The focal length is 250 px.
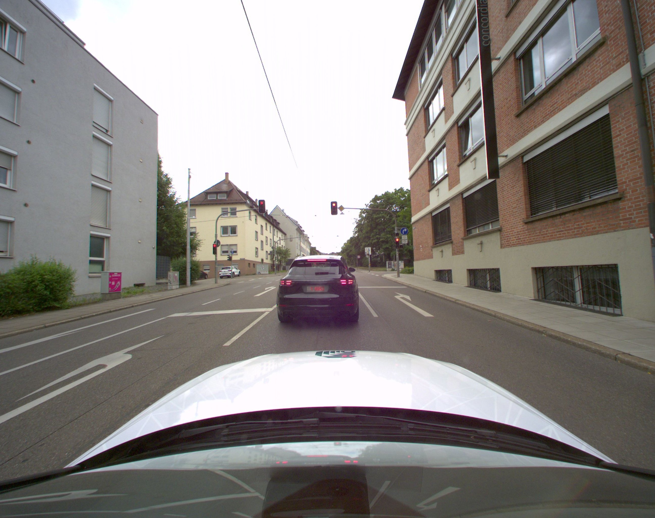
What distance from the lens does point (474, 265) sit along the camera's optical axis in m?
11.3

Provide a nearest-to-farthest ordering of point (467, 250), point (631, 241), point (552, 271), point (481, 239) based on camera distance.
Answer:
point (631, 241), point (552, 271), point (481, 239), point (467, 250)

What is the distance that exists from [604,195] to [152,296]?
17136 mm

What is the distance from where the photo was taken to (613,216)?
5.67 meters

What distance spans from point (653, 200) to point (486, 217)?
561 cm

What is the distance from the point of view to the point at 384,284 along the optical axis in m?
15.4

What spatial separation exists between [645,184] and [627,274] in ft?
6.14

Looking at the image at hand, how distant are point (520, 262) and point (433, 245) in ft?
23.9

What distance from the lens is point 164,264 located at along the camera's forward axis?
19150 mm

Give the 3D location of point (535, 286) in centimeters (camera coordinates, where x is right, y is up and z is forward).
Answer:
(658, -93, 794)

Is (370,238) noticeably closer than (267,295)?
No

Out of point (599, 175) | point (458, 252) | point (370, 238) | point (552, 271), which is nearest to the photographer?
point (599, 175)

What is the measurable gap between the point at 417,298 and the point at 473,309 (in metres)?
2.34

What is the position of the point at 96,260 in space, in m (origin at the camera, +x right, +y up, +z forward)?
(-13.08, -0.17, 13.58)

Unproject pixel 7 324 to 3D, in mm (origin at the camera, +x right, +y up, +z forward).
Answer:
(-9420, -1905, 7116)

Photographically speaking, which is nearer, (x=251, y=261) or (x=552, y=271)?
(x=552, y=271)

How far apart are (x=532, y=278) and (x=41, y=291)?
54.9 ft

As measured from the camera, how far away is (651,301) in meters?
4.97

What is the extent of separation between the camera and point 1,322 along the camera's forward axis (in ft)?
24.0

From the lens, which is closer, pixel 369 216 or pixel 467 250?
pixel 467 250

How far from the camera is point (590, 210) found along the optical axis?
6153mm

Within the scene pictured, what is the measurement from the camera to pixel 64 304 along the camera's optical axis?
30.5 feet

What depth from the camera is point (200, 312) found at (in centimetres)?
783
